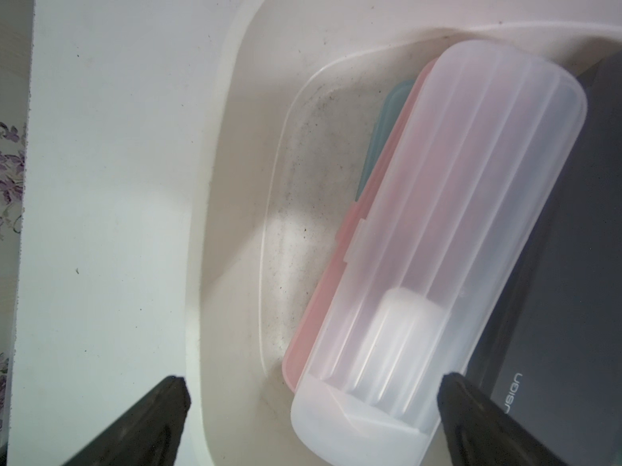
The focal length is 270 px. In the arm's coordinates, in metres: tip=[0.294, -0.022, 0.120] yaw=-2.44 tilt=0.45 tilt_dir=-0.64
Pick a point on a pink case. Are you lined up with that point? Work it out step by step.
Pink case: pixel (309, 341)
Where the gripper would land: (326, 332)
Gap right in the picture ≈ -0.010 m
Gap up in the picture ≈ -0.007 m
Picture right, in the arm's axes = (cos(yaw), sin(yaw)) = (cos(-2.44), sin(-2.44)) = (-0.764, -0.645)
Picture up, in the arm's axes = (-sin(yaw), cos(yaw)) = (0.645, -0.764)
Move = gap right · picture right + gap up · picture up = -0.010 · (-0.764, -0.645) + (-0.007) · (0.645, -0.764) = (0.003, 0.012) m
Target = tip + move = (0.294, -0.022) + (0.003, 0.012) = (0.297, -0.010) m
Distance to move = √(0.003² + 0.012²) = 0.012 m
Lined up (within 0.02 m)? 0.012 < 0.02, so yes
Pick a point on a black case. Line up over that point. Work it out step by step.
Black case: pixel (597, 248)
Where the gripper would land: (326, 332)
Gap right in the picture ≈ 0.138 m
Gap up in the picture ≈ 0.042 m
Picture right, in the arm's axes = (cos(yaw), sin(yaw)) = (cos(-2.44), sin(-2.44)) = (-0.764, -0.645)
Picture up, in the arm's axes = (-sin(yaw), cos(yaw)) = (0.645, -0.764)
Move = gap right · picture right + gap up · picture up = 0.138 · (-0.764, -0.645) + 0.042 · (0.645, -0.764) = (-0.078, -0.121) m
Target = tip + move = (0.294, -0.022) + (-0.078, -0.121) = (0.216, -0.143) m
Distance to move = √((-0.078)² + (-0.121)²) = 0.144 m
Lined up before the move (within 0.02 m)? 0.144 ≥ 0.02, so no
